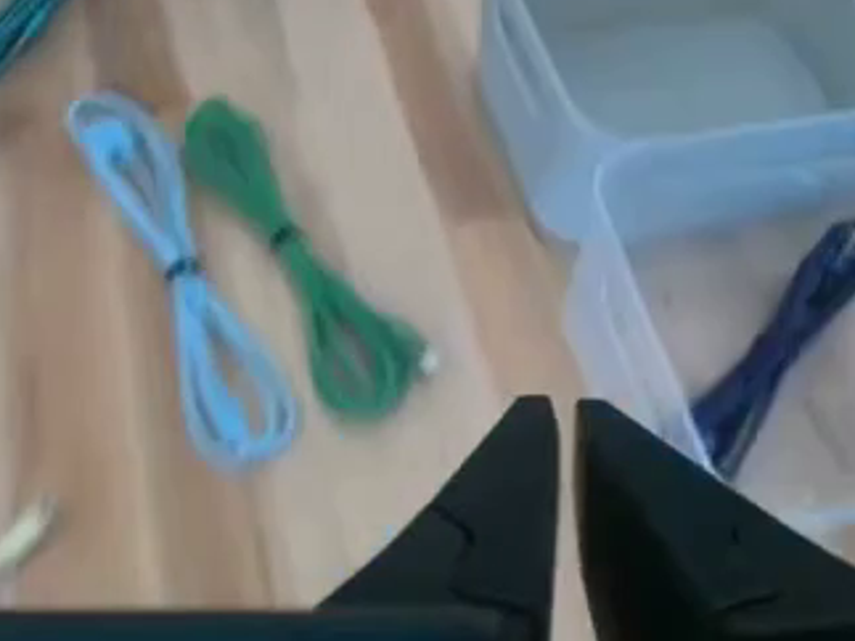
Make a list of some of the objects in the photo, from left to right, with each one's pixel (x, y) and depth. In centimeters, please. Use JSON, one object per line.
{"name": "light blue cable", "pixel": [125, 149], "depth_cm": 35.8}
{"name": "green cable", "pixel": [363, 361], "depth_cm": 33.1}

